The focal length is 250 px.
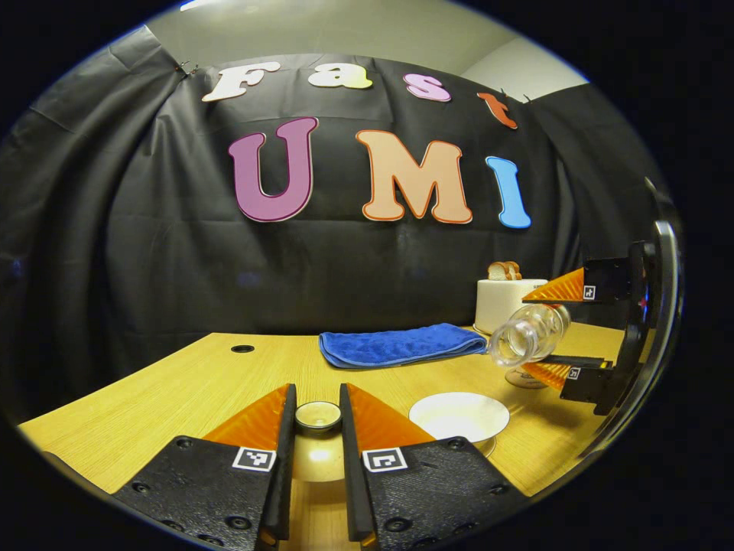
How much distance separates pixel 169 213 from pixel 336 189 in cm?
47.7

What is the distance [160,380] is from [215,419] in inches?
6.10

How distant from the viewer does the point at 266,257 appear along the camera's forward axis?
1.948ft

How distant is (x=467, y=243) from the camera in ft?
2.271

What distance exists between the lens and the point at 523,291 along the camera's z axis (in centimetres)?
48.0

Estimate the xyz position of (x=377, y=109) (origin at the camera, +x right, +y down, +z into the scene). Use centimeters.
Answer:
(7.0, -62.2, 63.9)

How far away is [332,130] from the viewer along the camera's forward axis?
609 mm

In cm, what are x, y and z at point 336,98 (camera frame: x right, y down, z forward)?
(-5.9, -67.5, 61.6)

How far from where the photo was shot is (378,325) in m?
0.654

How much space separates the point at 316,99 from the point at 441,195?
0.543m

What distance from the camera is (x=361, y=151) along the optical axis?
2.046 feet

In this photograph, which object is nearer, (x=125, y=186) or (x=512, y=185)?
(x=125, y=186)

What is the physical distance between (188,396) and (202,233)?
0.507m

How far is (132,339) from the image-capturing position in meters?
0.423

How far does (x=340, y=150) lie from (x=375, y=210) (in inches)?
8.96

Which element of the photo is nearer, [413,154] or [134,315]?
[134,315]

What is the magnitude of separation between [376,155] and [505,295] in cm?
54.5

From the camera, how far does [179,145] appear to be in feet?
1.567

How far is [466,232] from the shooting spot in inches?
27.22

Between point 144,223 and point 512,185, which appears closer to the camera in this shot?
point 144,223

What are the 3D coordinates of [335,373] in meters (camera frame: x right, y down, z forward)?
(-0.047, 0.186, 0.376)
